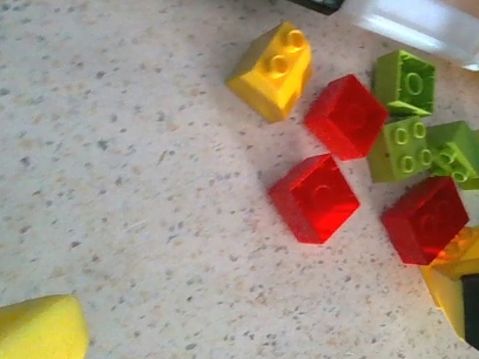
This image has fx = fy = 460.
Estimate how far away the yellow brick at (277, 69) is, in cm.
21.7
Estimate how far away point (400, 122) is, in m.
0.258
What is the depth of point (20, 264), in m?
0.162
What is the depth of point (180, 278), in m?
0.195
